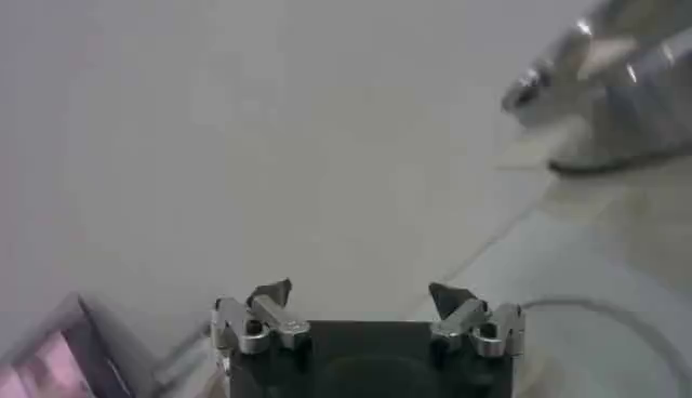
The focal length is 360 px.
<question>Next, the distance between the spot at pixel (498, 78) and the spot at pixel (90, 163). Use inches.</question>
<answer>about 29.6 in</answer>
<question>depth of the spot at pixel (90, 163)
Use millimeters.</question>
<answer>about 667 mm</answer>
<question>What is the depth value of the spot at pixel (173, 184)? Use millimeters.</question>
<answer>about 662 mm</answer>
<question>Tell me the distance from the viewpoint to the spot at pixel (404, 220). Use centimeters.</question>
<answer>about 64.3 cm</answer>
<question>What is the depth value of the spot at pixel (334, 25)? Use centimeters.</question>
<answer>about 59.3 cm</answer>
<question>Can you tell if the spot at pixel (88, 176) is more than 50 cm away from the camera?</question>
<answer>yep</answer>
